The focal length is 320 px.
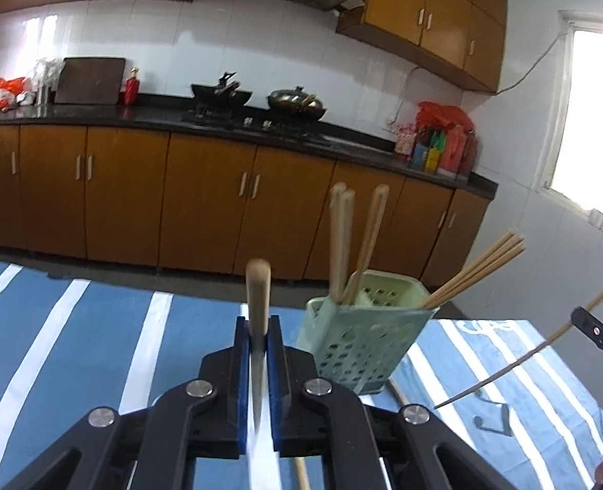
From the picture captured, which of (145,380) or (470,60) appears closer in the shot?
(145,380)

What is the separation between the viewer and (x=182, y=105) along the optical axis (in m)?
1.628

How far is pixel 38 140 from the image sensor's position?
3.277 feet

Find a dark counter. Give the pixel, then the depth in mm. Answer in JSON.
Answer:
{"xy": [156, 116], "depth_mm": 1273}

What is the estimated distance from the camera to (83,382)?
0.255 metres

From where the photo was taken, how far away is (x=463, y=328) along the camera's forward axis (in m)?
0.585

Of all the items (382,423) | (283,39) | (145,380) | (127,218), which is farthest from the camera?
(283,39)

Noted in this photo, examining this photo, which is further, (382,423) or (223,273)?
(223,273)

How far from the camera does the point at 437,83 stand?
1986mm

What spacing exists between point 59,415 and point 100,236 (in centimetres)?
133.6

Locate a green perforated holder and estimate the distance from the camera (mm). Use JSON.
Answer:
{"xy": [362, 330], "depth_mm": 304}

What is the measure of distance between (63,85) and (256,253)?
153.0 centimetres

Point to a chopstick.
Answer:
(257, 292)

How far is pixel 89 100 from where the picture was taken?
4.539 feet

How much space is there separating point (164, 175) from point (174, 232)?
11.29 inches

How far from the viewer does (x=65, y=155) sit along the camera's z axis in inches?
42.52

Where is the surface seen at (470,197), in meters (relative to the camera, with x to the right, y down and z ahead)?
(1.072, -0.296, 1.782)

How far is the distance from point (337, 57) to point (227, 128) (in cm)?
98.5

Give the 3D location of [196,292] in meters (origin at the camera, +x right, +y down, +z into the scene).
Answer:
(-0.510, 0.231, 1.471)

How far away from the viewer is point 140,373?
29.9 cm

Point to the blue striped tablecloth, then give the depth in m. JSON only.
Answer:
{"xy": [27, 351], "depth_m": 0.249}
